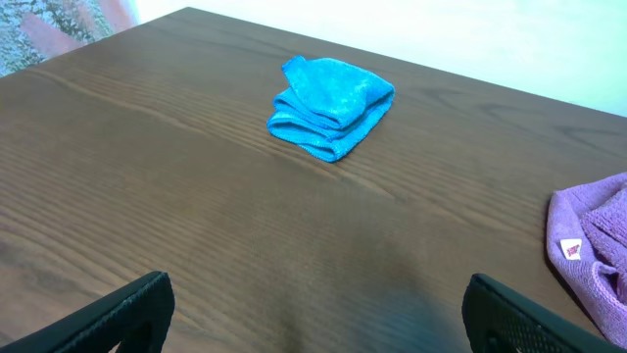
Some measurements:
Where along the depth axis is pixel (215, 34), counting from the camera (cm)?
around 58.7 centimetres
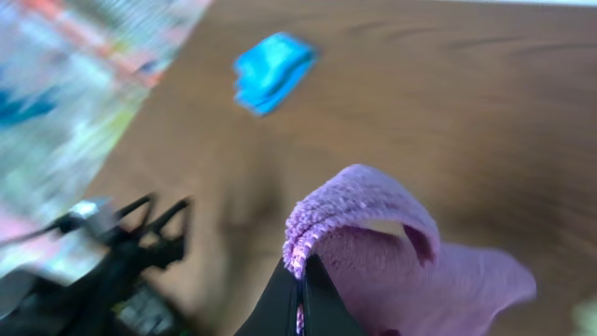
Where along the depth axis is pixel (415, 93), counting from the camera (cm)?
around 49.6 centimetres
